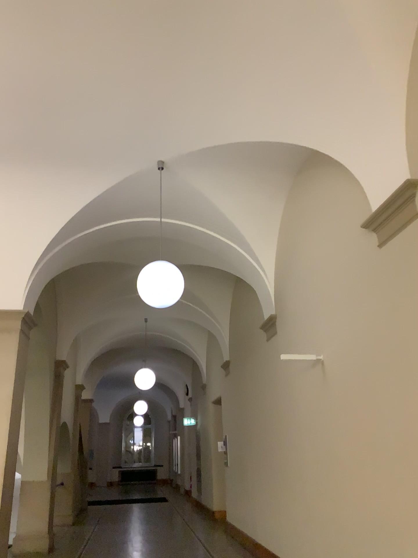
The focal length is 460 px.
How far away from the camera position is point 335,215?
4.47 meters

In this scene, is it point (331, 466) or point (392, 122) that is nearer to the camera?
point (392, 122)

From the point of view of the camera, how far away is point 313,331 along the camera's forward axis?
4.93 meters

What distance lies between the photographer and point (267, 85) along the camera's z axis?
399 cm

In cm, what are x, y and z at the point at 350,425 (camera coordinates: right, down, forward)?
(126, 134, 409)

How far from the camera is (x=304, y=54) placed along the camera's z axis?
3588mm

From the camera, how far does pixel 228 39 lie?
12.2 ft

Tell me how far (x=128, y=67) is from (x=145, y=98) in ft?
1.30

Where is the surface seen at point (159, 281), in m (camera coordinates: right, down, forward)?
(-0.49, 0.08, 4.61)

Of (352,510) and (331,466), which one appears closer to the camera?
(352,510)

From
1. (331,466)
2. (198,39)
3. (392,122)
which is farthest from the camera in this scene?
(331,466)

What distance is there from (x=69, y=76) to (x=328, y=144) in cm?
237

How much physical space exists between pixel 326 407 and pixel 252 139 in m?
2.78

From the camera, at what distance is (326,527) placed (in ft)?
14.3

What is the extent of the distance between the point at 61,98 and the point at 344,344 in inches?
137

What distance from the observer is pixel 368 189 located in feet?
12.5

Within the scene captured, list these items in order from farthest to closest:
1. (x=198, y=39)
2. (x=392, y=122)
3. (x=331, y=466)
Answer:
(x=331, y=466)
(x=198, y=39)
(x=392, y=122)

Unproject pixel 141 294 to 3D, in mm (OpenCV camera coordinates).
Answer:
(-681, 216, 4734)

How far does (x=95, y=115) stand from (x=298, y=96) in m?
1.98

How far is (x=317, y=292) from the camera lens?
4844 millimetres

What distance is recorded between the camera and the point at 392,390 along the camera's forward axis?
3469mm

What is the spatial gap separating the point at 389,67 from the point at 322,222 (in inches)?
68.1
